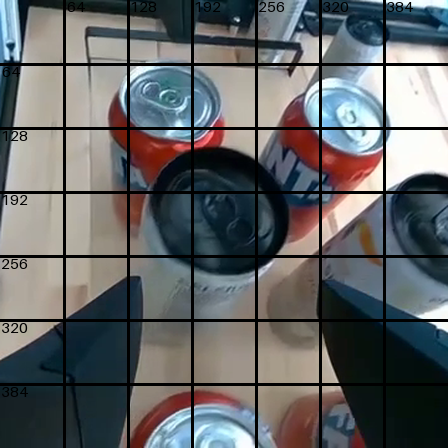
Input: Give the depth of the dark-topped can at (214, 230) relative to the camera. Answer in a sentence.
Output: The dark-topped can at (214, 230) appears at a camera distance of 14.7 cm.
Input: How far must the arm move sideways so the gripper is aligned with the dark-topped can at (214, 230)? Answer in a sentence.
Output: Laterally, the dark-topped can at (214, 230) lies away from the gripper tips by 0.6 cm to the left.
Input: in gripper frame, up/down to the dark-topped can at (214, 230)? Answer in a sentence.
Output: The gripper-frame vertical offset from the gripper line to the dark-topped can at (214, 230) comes out to 0.2 cm up.
